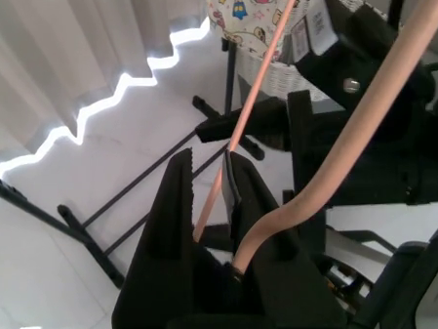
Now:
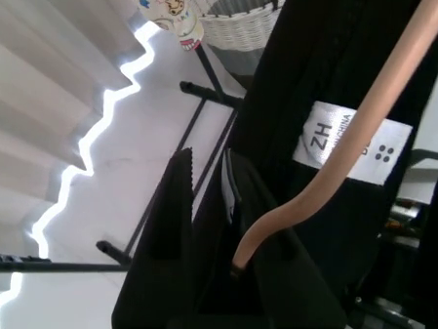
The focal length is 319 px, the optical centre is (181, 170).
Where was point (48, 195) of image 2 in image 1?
[29, 143]
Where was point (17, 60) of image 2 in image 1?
[65, 8]
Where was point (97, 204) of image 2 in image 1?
[73, 170]
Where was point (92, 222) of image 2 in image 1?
[61, 185]
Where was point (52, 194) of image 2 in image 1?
[33, 144]
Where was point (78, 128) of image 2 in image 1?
[86, 96]
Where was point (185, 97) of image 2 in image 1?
[193, 111]
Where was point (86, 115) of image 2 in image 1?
[99, 87]
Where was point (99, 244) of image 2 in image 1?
[60, 207]
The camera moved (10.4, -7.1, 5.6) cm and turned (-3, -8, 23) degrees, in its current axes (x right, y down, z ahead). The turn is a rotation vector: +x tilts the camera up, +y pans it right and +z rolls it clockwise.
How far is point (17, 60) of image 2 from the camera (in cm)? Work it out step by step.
In image 1: (65, 8)
Lens distortion: small
With the camera's turn undone = (65, 8) rotated by (3, 8, -23) degrees = (55, 45)
Disparity in x = 55 - 17 = 38 px
Pixels from centre = 55 - 181 = -126 px
Depth = (focal length × move right - pixels from centre × move ahead) / disparity = (319 × 10.4 - (-126) × 5.6) / 38 = (3317.6 - (-705.6)) / 38 = 4023.2 / 38 = 105.9 cm
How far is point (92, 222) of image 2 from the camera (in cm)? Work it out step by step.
In image 1: (61, 185)
Lens distortion: small
With the camera's turn undone = (61, 185) rotated by (3, 8, -23) degrees = (120, 204)
Disparity in x = 120 - 92 = 28 px
Pixels from centre = 120 - 181 = -61 px
Depth = (focal length × move right - pixels from centre × move ahead) / disparity = (319 × 10.4 - (-61) × 5.6) / 28 = (3317.6 - (-341.6)) / 28 = 3659.2 / 28 = 130.7 cm
